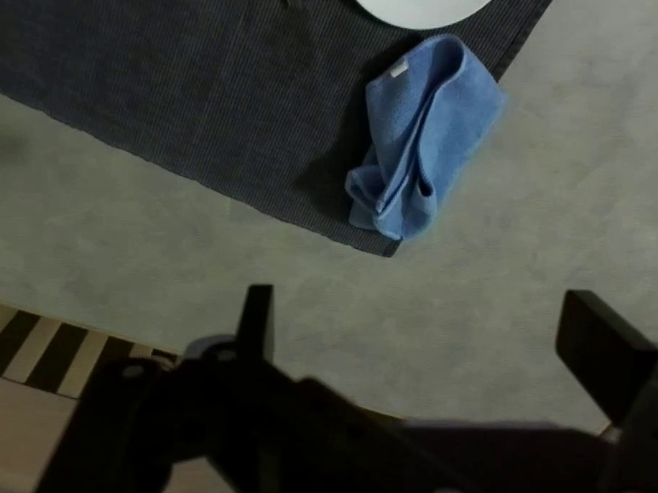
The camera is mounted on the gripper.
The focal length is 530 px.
Is the camera closer to the small white tag at <398, 67> than to the point at <6, 138>? Format: JSON
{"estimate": true}
Work out how far the point at <437, 269> is from the small white tag at <398, 67>. (Unit: cm) No need to be exact. Format: JSON
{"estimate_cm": 22}
Tell me how far into the scene the point at <141, 303> sits, measured from the camera. (Unit: cm) No need to be exact. Format: JSON
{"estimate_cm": 58}
What distance separates the point at <332, 259> from the camera? (Unit: cm) No need to be exact. Format: JSON
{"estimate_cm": 54}
I need to know which of the point at <401, 13> and the point at <437, 269> is farther from the camera. Format: JSON
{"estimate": "point at <437, 269>"}
What's the depth to the point at <412, 121>? (Unit: cm) No need to be exact. Format: JSON
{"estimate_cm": 41}
What is the depth value of the point at <317, 31>? (Unit: cm) No need to be exact. Format: JSON
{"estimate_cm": 42}
